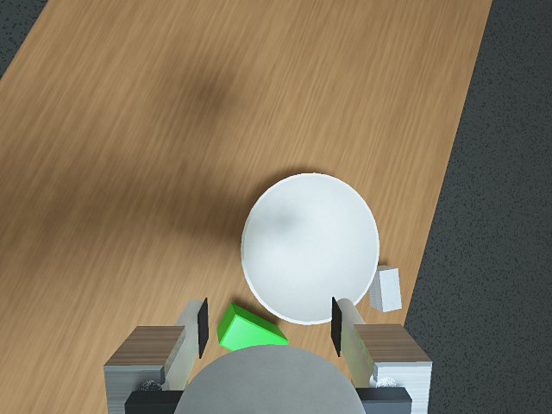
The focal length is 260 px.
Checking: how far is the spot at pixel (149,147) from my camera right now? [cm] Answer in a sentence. It's roughly 27.3 cm from the lens.
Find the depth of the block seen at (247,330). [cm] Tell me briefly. About 25.0 cm.
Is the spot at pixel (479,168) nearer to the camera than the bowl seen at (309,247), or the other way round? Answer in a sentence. The bowl seen at (309,247) is the nearer one.
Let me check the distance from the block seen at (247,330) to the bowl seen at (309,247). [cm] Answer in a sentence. I'd say 11.5 cm.
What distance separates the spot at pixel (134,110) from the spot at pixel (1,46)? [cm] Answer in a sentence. They're about 96.7 cm apart.
